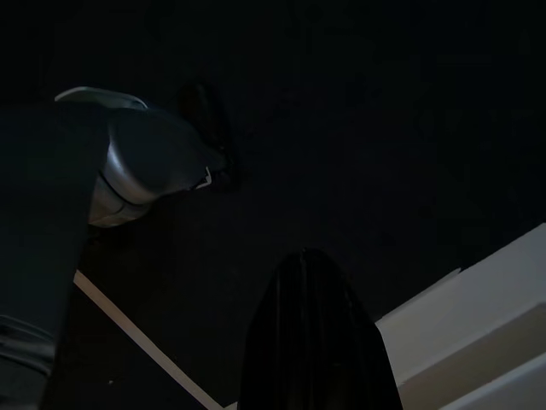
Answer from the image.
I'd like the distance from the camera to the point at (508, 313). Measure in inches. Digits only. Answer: 22.7
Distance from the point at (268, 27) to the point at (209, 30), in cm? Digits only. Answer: 9.0
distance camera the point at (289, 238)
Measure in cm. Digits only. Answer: 61.4
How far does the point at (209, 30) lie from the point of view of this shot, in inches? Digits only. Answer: 20.7
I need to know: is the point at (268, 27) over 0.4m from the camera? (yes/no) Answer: Yes
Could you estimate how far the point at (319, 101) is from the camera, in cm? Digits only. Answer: 55.2
